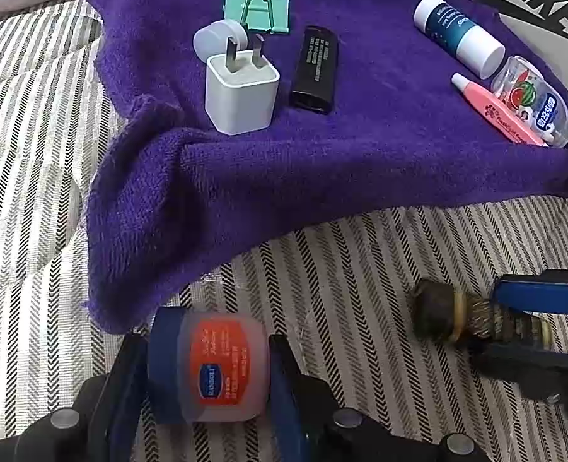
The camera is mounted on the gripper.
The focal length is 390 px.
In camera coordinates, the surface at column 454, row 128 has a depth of 8.4 inches.
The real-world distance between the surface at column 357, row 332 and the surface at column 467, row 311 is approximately 1.8 inches.
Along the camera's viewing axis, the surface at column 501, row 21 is 11.5 inches out.
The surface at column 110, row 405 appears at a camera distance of 3.0 inches.
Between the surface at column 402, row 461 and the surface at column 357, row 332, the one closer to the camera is the surface at column 402, row 461.
